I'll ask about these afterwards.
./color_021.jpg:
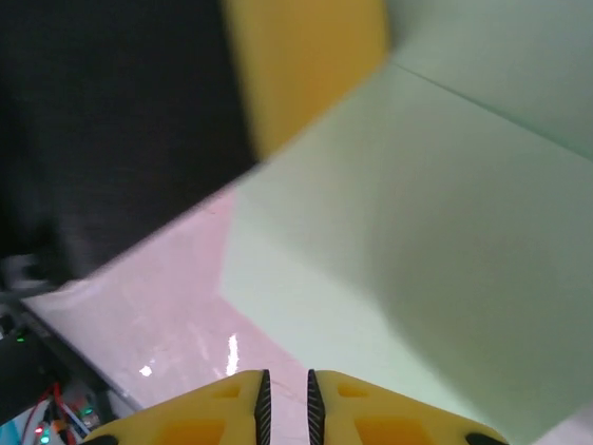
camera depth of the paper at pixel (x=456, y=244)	9.1 centimeters
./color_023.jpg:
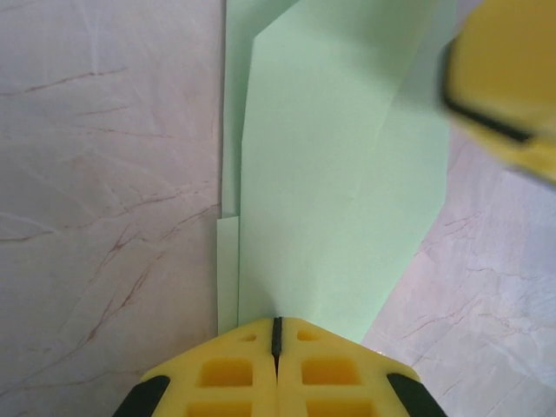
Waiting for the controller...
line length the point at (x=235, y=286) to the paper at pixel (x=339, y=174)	4.3 centimeters
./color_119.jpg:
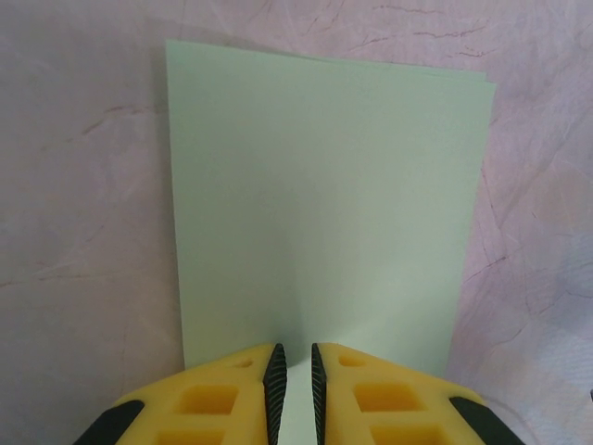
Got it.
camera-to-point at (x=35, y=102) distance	5.3 centimeters
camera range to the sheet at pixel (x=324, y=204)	8.7 centimeters
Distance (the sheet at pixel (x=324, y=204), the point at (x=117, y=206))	4.5 centimeters
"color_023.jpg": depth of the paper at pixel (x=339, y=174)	10.0 centimeters
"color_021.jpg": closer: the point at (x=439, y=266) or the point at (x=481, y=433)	the point at (x=481, y=433)
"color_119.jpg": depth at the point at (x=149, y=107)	6.1 centimeters
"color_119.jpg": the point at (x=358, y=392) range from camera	6.9 centimeters
